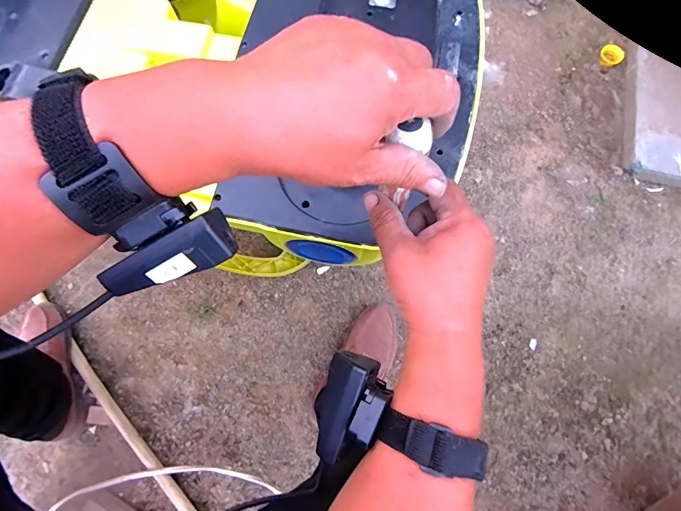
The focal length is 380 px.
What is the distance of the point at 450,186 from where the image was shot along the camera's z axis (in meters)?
0.277

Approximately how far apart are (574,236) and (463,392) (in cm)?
75.7

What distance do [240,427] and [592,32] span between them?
4.098 feet

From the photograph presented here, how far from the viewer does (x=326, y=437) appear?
256 millimetres

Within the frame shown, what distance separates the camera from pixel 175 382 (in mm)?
757

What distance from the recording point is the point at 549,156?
889 mm

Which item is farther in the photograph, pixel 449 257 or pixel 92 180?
pixel 449 257

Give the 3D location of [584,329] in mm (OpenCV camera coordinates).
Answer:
(493, 150, 769)

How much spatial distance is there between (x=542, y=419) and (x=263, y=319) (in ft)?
1.915

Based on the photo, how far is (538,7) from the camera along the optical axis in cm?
98.5

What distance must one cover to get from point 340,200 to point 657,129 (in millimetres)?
856

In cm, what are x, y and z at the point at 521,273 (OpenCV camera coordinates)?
(38.7, 3.8, 81.3)

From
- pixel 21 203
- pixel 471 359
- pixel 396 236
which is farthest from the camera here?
pixel 396 236

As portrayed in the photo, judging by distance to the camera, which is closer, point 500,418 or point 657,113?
point 500,418

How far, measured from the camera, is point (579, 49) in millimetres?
960

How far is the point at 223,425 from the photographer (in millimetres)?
730

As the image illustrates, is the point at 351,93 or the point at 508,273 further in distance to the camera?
the point at 508,273

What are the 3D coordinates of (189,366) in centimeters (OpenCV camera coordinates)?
(-30.4, 22.4, 76.6)

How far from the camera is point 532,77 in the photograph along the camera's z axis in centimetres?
93.6

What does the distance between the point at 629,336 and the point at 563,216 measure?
0.275m

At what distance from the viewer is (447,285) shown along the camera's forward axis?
250 mm

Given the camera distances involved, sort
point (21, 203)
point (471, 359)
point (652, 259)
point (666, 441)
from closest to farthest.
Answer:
point (21, 203) → point (471, 359) → point (666, 441) → point (652, 259)

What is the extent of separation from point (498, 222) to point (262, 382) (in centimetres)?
60.7
